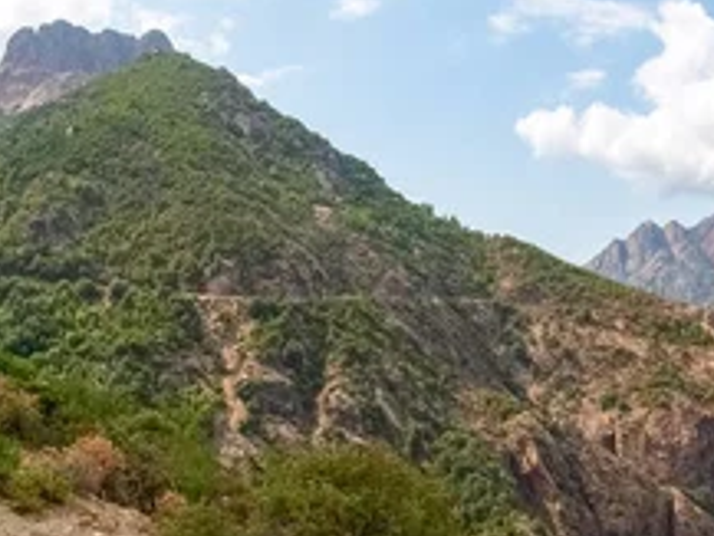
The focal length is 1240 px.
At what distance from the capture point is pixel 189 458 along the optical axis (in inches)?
879

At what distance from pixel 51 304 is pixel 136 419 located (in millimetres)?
48036

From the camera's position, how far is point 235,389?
7133 cm

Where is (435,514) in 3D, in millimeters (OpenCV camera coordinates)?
(1112, 3467, 17280)

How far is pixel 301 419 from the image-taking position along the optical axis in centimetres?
7068

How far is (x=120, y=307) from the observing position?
75947 mm

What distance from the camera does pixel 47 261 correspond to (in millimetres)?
79674

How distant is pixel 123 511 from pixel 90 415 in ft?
20.9

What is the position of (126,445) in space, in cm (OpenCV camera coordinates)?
(-411, 324, 2308)

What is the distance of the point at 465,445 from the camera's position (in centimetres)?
7832

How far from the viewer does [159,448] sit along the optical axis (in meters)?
23.8

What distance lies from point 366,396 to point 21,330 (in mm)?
20109

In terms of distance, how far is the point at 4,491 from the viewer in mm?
17977

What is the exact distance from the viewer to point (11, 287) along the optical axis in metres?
75.1

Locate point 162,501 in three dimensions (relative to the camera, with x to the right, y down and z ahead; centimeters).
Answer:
(-297, 364, 1970)
